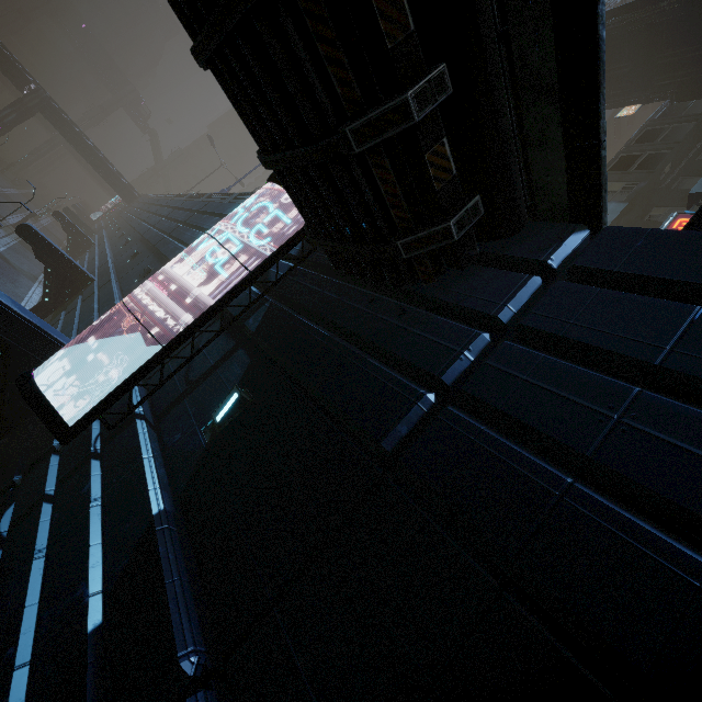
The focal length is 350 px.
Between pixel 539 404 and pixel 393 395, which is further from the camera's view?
pixel 393 395

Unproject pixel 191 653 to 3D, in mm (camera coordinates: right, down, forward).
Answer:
(-1391, 2633, 3059)

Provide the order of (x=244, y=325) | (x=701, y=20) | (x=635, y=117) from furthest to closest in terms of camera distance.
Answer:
(x=635, y=117) > (x=701, y=20) > (x=244, y=325)

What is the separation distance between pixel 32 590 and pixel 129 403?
2855 mm

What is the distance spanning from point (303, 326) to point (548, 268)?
3.46 meters

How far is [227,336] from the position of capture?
7.17 meters

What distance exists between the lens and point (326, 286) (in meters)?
6.11

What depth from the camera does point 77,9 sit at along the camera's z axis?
75.4 meters

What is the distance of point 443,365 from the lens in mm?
3734

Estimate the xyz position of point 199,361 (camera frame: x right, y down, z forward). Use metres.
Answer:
(-3.04, 0.21, 7.03)

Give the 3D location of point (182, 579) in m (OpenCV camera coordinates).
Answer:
(-1.77, 2.41, 3.69)

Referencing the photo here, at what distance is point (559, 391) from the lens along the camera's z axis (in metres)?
2.96

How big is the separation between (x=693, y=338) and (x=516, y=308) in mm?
1463

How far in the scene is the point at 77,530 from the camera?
4887 millimetres

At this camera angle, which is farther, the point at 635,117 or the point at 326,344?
the point at 635,117

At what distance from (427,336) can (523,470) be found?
1859mm

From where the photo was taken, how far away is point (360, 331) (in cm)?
481

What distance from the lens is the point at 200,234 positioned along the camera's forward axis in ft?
45.3

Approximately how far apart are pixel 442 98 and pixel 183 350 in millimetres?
6765

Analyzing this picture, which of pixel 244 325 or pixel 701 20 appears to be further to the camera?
pixel 701 20

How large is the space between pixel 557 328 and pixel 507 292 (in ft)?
2.62

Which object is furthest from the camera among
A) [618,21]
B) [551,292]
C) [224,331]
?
[618,21]

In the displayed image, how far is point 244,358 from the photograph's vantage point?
6266 millimetres
